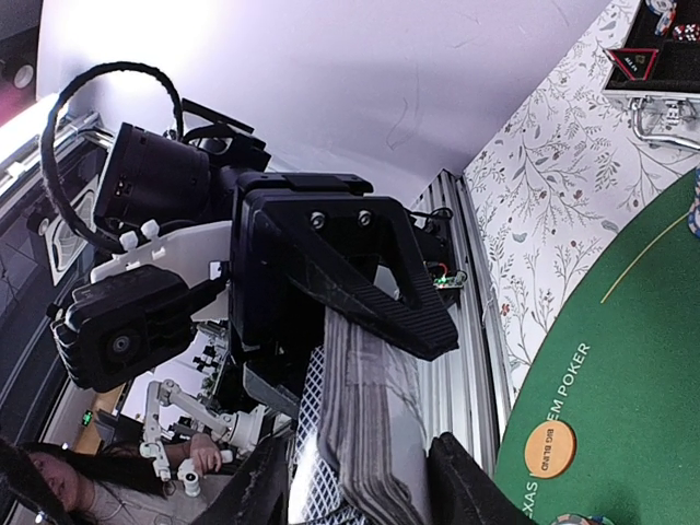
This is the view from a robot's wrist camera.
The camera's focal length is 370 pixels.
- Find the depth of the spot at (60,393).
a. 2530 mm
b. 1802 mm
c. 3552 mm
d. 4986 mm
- c. 3552 mm
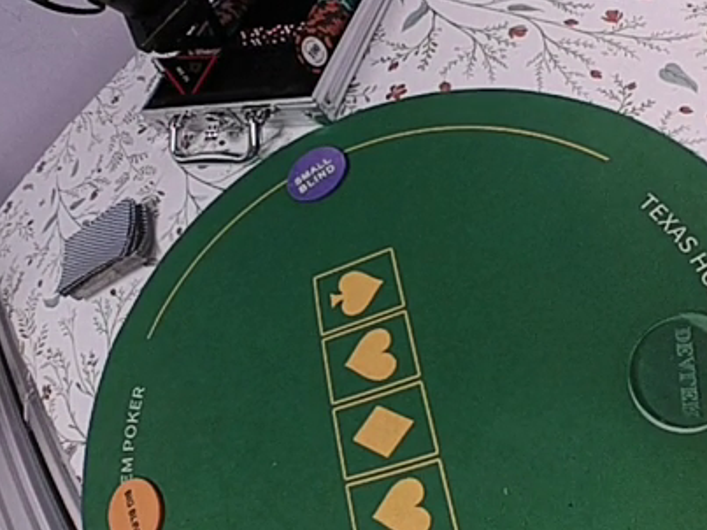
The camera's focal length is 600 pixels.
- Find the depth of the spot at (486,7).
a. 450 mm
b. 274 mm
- a. 450 mm
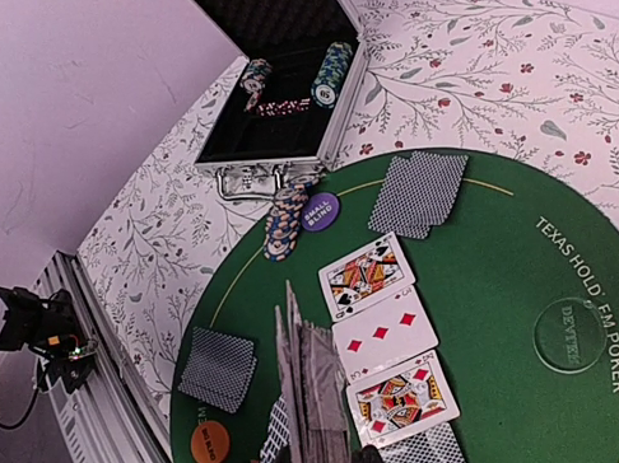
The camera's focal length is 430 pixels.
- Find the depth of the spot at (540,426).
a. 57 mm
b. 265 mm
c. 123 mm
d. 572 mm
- b. 265 mm
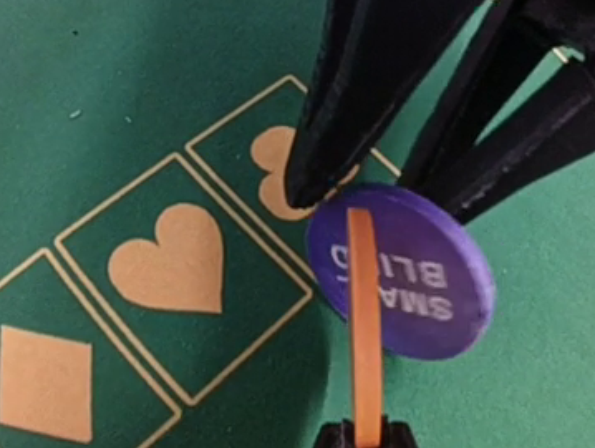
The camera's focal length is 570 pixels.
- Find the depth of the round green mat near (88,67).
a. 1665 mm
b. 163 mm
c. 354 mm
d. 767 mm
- b. 163 mm
